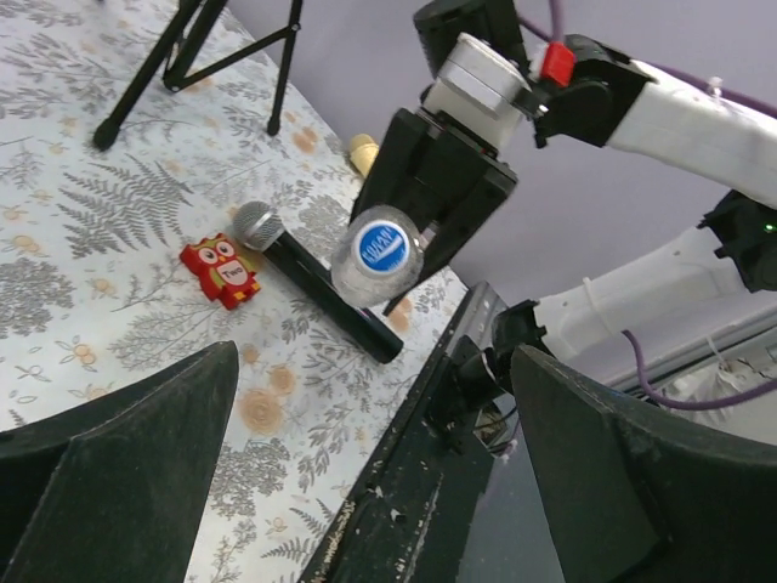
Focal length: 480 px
Q: is the microphone near (257, 225) on the right of the claw?
A: no
Q: Seen in this image, does the gripper lie right or left of the red owl block near (225, 273)?
A: right
Q: Will the fingertips stop short of the red owl block near (225, 273) if the gripper is pushed forward 14 centimeters?
A: yes
Q: Does 20 centimeters of forward motion undershoot the microphone near (257, 225), in terms of where the gripper's fingertips end up?
A: yes
